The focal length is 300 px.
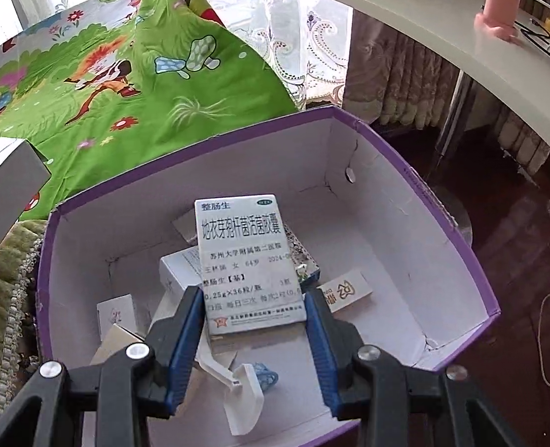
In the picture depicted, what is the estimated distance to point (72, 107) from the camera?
14.25 inches

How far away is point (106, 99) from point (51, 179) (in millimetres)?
155

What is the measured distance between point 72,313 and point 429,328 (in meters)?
0.325

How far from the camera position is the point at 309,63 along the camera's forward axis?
0.906 m

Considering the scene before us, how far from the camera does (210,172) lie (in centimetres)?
28.7

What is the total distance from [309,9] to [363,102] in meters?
0.375

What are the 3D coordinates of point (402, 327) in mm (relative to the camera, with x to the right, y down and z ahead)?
(126, 102, 268)

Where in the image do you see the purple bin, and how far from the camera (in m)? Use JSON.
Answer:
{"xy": [438, 224], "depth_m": 0.211}

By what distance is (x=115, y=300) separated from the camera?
0.252 meters

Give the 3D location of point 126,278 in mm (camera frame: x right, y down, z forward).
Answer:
(-167, 63, 311)

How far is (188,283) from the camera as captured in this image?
238 mm

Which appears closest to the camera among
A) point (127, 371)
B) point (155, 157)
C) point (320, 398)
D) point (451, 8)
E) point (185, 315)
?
point (127, 371)

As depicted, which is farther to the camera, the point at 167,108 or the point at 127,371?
the point at 167,108

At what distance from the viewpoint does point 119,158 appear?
0.269m

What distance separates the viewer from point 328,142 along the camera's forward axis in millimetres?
319

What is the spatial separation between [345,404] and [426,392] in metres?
0.023

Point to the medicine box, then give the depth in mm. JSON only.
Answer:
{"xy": [245, 265], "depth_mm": 127}

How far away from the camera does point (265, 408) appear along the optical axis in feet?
0.769

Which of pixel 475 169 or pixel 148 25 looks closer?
pixel 148 25
